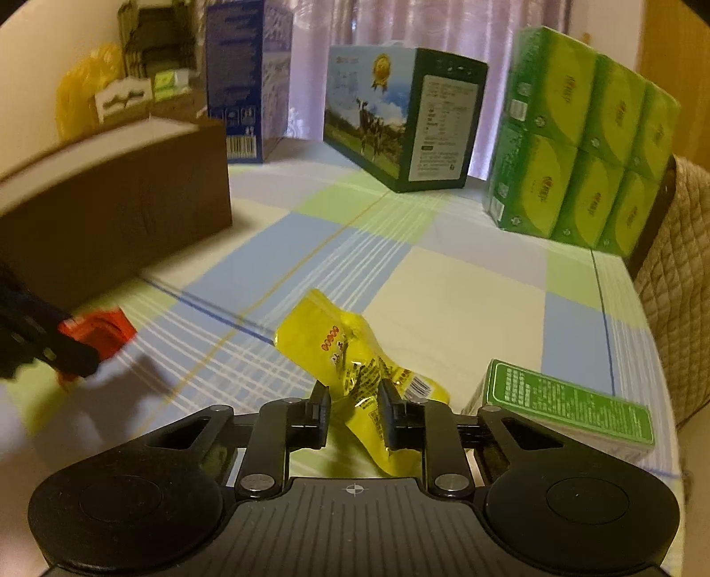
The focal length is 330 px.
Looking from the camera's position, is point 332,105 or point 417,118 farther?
point 332,105

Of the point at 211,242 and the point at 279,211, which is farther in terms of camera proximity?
the point at 279,211

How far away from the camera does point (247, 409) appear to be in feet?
0.606

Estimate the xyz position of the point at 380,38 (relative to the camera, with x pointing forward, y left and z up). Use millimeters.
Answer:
(1043, -109, 1118)

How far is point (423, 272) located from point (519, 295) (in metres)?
0.096

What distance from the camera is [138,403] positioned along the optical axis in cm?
17.5

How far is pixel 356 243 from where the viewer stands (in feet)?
1.074

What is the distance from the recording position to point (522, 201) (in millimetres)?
358

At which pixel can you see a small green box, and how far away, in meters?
[568, 406], 0.136 meters

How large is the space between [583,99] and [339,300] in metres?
0.365

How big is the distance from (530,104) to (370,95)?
0.231 m

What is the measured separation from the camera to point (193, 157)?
0.845 feet

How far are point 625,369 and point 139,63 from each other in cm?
206.9

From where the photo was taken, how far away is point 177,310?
239mm

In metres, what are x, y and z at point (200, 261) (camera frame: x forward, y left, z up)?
(0.287, 0.144, 0.044)

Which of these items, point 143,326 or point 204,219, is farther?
point 204,219

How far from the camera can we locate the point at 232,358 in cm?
21.2
